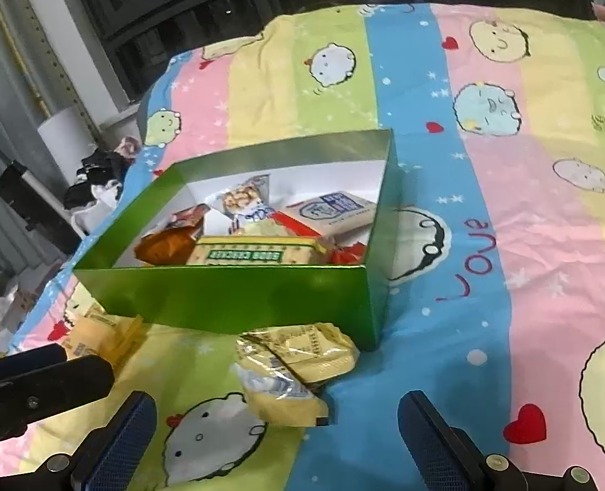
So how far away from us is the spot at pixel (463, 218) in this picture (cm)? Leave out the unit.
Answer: 27.7
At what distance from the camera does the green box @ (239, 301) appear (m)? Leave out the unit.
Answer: 0.205
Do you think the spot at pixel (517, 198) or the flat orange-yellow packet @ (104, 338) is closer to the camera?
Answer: flat orange-yellow packet @ (104, 338)
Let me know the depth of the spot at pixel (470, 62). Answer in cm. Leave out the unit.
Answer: 40.8
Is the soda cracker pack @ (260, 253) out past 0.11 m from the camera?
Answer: Yes.
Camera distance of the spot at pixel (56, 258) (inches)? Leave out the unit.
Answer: 56.3
